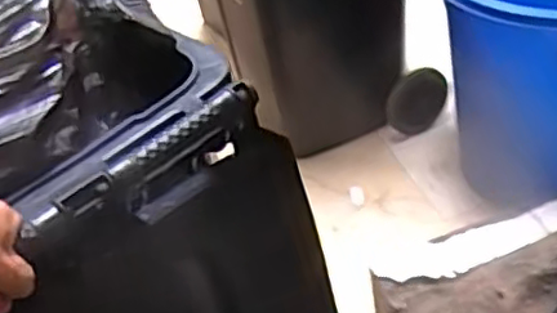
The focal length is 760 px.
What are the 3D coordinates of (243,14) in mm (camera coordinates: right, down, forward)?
(-82, -333, 1793)

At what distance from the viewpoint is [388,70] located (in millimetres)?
1836

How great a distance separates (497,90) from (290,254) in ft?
2.815

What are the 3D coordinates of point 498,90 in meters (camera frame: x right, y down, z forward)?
(0.452, -0.135, 1.525)

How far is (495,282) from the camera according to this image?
1.356 m

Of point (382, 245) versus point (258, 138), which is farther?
point (382, 245)

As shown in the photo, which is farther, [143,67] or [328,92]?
[328,92]

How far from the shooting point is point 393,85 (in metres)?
1.855

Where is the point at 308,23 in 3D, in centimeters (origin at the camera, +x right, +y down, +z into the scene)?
(7.2, -31.4, 179.0)

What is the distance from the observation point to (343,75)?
186.4 cm

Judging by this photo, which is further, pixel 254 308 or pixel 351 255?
pixel 351 255

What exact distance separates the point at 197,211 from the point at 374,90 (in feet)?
4.009

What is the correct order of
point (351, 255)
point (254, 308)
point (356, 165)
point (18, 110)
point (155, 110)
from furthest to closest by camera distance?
point (356, 165)
point (351, 255)
point (254, 308)
point (155, 110)
point (18, 110)

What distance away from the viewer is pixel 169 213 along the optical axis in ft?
2.271

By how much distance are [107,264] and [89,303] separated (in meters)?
0.044

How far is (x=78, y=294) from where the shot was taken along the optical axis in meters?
0.674

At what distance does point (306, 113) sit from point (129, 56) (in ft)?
3.778

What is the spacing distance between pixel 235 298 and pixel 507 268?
720mm

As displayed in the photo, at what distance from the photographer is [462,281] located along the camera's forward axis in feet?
4.486

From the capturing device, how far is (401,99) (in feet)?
6.148

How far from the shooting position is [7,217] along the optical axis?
57.7 cm

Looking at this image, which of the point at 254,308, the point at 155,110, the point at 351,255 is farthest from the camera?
the point at 351,255

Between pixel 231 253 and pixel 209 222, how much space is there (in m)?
0.061
